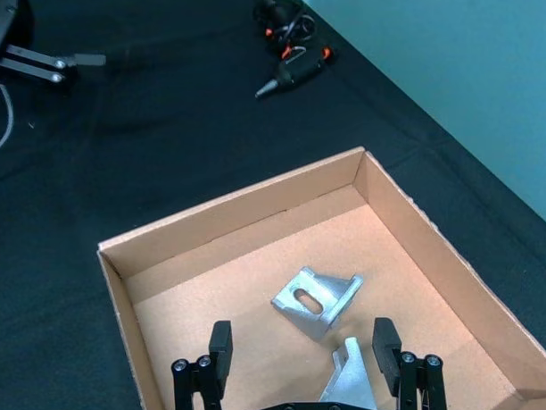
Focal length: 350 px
Seen from the camera, of the surface at (291, 42) and the surface at (409, 228) the further one is the surface at (291, 42).
A string stretched from the surface at (398, 86) to the surface at (291, 42) would measure 12.8 centimetres.
The distance from the camera to the surface at (128, 293) is 23.5 centimetres.
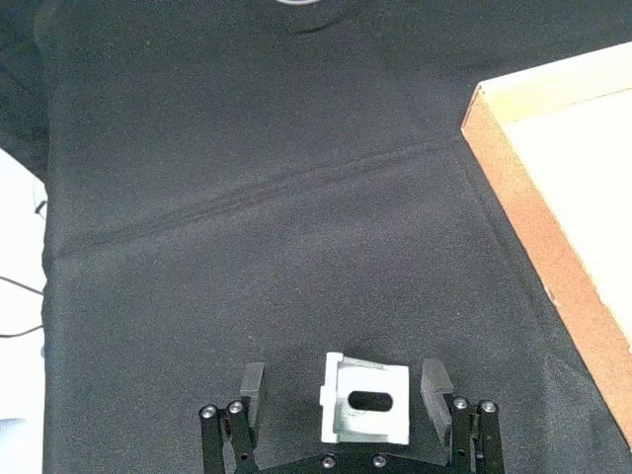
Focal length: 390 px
Seen from the camera, of the surface at (51, 351) and the surface at (185, 158) the further one is the surface at (185, 158).
A string stretched from the surface at (234, 130) to the surface at (585, 107) would measure 23.6 centimetres.
The distance from the camera to the surface at (404, 283) is 21.7 centimetres.
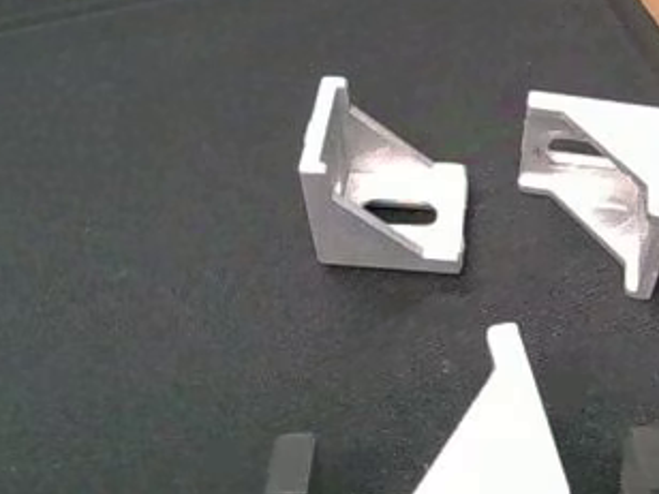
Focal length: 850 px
Seen from the camera, of the surface at (264, 33) and the surface at (315, 229) the further one is the surface at (264, 33).
A string stretched from the surface at (366, 458) to the surface at (506, 469) would measure 4.8 centimetres.
The distance from the camera to the surface at (366, 458) is 20.3 centimetres.
